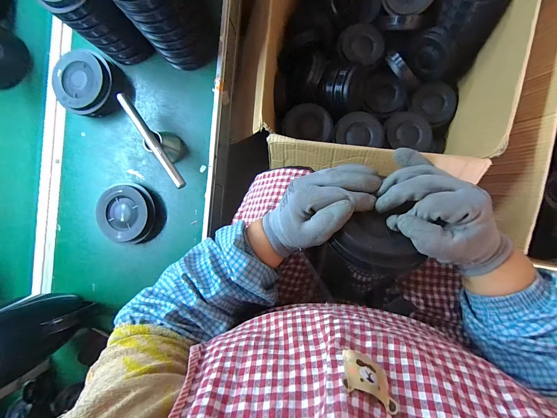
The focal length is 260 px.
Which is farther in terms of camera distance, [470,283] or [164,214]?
[164,214]

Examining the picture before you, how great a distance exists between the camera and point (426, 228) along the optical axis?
0.787 feet

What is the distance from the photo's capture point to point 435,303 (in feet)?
1.13

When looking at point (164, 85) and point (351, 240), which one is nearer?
point (351, 240)

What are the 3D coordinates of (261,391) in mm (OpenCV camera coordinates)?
(-14, 144, 204)

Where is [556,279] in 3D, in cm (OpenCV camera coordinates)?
(28.1, 7.1, 26.0)

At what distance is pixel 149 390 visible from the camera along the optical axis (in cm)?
21.6

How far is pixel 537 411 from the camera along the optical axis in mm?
188

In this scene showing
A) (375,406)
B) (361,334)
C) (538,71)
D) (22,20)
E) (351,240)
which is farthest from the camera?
(22,20)

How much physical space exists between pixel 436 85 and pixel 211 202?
0.64 metres

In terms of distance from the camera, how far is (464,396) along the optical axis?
7.64 inches

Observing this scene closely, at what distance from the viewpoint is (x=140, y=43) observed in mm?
488

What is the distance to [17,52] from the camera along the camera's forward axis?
0.57 metres

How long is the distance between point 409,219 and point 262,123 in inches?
14.32

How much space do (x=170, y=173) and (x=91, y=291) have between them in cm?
32.4

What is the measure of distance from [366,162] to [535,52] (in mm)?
418

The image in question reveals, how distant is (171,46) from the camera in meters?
0.47

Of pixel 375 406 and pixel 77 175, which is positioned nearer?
pixel 375 406

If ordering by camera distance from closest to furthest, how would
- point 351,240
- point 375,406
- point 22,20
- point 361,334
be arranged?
point 375,406
point 361,334
point 351,240
point 22,20

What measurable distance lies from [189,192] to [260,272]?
28.6cm

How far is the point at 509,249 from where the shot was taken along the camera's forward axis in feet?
0.86

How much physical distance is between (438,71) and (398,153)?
52.4 centimetres

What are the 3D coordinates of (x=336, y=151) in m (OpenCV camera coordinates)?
(0.115, -0.114, 0.507)
